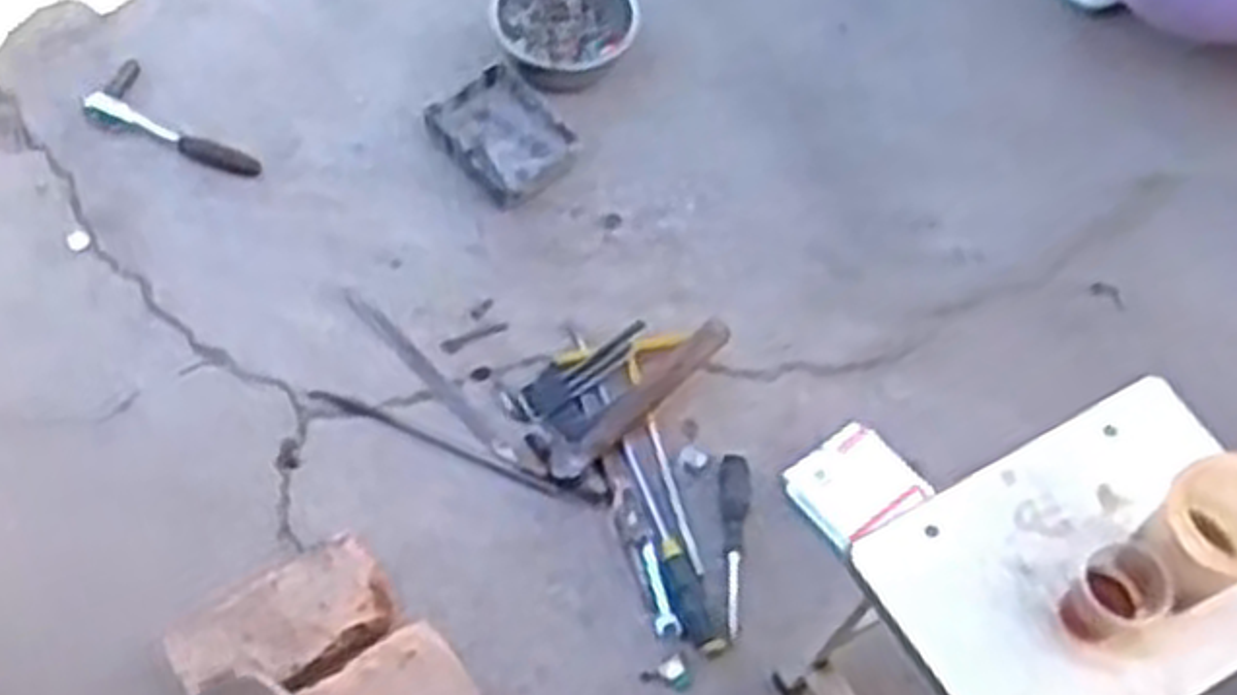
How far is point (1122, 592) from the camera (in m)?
1.085
